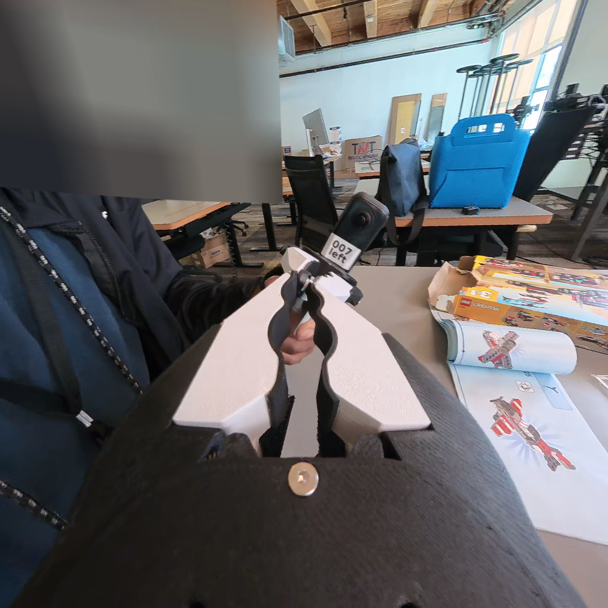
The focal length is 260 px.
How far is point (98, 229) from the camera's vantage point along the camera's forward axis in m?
0.243

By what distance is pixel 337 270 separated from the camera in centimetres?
25.9

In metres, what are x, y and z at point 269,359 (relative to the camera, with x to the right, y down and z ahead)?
(-0.011, 0.018, 0.083)

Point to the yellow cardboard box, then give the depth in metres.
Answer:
[526, 296], 0.427 metres

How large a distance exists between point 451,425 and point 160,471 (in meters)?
0.069

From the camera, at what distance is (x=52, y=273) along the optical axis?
200mm

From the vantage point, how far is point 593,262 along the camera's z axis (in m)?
2.072

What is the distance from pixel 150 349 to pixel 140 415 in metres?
0.293

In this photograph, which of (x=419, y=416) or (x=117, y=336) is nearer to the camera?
(x=419, y=416)

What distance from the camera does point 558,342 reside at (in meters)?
0.319

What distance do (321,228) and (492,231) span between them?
955 millimetres

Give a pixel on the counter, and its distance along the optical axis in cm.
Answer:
[404, 296], 54.8 cm

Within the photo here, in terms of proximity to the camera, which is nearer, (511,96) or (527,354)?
(527,354)

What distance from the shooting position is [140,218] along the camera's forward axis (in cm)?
31.4

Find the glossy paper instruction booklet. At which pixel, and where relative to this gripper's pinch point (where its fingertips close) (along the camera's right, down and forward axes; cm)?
(526, 427), offset (25.5, 15.6, 13.8)

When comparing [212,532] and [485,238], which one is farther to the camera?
[485,238]

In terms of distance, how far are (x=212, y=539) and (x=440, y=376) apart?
1.276 ft

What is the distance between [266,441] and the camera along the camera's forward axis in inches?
11.57

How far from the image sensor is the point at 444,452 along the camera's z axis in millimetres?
59

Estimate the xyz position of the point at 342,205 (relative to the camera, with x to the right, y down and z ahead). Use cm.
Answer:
(68.5, -174.4, 454.0)
